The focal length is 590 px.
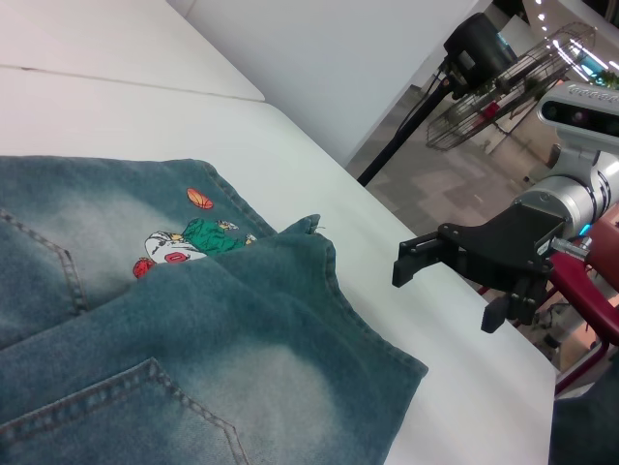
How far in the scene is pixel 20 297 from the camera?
1.042 feet

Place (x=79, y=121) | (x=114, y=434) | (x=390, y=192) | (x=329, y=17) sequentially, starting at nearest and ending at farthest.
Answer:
(x=114, y=434) < (x=79, y=121) < (x=329, y=17) < (x=390, y=192)

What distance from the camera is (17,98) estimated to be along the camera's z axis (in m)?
0.480

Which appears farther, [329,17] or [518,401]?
[329,17]

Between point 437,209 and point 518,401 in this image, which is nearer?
point 518,401

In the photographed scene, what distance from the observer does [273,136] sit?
0.815 metres

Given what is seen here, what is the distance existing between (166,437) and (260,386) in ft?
0.269

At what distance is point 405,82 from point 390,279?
14.02 inches

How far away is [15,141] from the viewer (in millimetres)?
433

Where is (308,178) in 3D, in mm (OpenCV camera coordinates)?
(7, -74, 771)

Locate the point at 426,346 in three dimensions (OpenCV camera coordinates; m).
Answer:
(0.126, 0.114, 0.606)

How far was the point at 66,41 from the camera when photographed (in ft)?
2.044

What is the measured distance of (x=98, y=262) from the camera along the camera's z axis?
368mm

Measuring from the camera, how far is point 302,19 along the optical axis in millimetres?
935

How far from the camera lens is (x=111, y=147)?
51.2 centimetres

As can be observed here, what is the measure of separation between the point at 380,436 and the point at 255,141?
43.6cm

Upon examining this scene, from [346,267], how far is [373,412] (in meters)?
0.217

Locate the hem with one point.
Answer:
(387, 348)
